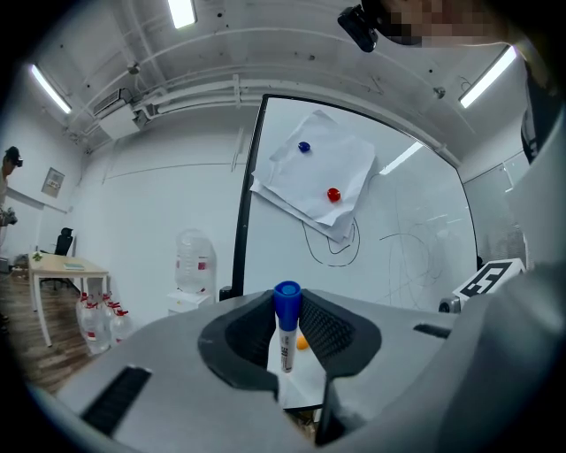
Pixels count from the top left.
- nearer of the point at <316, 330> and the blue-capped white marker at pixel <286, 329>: point at <316, 330>
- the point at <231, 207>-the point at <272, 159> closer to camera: point at <272, 159>
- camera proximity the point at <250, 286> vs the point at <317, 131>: point at <250, 286>
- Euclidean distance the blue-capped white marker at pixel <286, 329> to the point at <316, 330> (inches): 1.4
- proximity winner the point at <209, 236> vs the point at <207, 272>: point at <207, 272>
